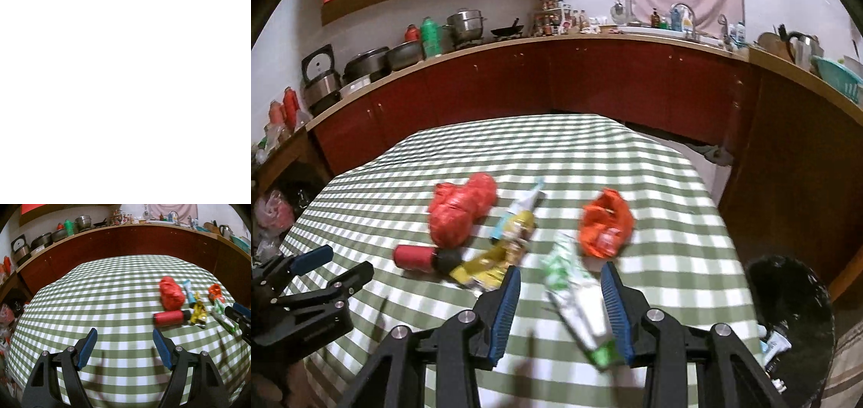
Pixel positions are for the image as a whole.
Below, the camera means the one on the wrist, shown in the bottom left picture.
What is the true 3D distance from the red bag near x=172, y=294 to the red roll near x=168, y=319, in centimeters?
4.5 cm
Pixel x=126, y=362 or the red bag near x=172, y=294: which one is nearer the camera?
Pixel x=126, y=362
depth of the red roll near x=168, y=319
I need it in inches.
5.7 in
